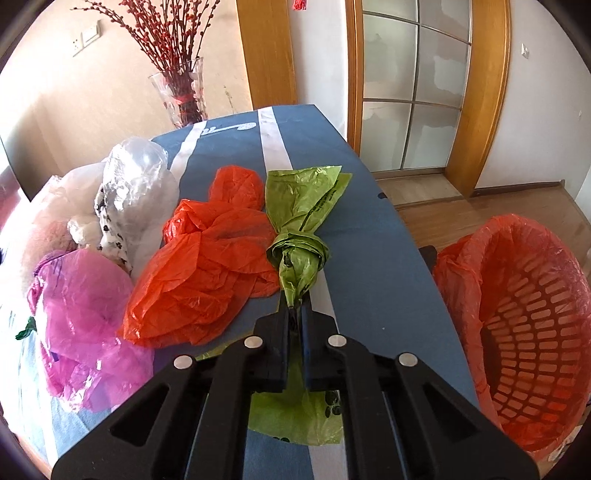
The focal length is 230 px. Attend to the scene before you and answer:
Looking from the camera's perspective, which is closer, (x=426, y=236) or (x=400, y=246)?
(x=400, y=246)

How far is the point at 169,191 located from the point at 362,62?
822 millimetres

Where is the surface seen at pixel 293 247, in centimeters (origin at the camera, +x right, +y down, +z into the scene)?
(-0.1, 0.4, 13.1)

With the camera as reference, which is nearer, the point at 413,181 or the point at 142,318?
the point at 142,318

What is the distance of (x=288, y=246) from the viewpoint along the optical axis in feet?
0.43

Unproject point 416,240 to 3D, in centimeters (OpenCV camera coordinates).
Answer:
(65.1, 0.3, 110.1)

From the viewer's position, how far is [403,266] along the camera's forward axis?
0.15 meters

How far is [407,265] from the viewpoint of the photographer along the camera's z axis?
0.15 metres

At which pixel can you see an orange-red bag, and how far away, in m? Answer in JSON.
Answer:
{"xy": [207, 273], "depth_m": 0.128}

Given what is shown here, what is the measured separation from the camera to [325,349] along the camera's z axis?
76 millimetres

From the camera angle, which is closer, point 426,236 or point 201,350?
point 201,350

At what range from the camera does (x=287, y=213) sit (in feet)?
0.55

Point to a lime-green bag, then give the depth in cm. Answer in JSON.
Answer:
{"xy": [303, 218], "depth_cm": 15.7}

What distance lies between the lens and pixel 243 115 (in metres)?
0.38

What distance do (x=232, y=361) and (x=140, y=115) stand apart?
0.95 m

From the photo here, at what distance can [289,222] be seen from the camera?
0.16m

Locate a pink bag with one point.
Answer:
(85, 318)

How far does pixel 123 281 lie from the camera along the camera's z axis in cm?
11.5

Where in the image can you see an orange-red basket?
(532,332)

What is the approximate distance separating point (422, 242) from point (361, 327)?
116.2 centimetres

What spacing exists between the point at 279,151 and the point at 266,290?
18.6cm
